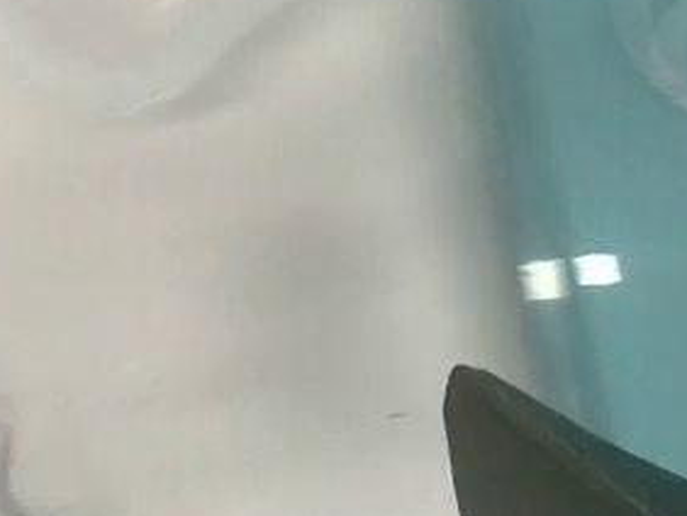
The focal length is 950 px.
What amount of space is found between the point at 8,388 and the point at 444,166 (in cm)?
20.0

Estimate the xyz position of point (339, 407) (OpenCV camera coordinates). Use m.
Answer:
(-0.002, 0.059, 0.386)

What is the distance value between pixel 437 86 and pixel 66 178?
6.08 inches

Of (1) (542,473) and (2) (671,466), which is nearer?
(1) (542,473)

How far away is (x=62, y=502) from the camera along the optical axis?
38.2cm

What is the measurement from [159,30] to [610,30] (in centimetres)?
17.7

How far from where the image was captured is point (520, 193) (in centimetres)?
38.9

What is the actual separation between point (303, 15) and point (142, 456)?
0.626 ft

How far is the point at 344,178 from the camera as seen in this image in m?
0.388

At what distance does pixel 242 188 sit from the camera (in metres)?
0.387

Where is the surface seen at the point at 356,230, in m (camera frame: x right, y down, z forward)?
(0.005, -0.012, 0.387)

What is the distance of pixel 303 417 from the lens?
38.6cm

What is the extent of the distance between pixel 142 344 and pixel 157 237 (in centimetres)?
4.4

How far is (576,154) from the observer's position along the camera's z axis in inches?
15.23

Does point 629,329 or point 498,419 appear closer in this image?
point 498,419

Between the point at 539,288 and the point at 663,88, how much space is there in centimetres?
9.0

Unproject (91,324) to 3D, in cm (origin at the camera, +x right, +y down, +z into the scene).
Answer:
(-10.4, 2.7, 38.4)

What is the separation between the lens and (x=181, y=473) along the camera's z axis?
1.259 ft

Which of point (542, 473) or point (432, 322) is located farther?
point (432, 322)

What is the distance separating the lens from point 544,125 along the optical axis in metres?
0.388

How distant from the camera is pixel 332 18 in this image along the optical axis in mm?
389
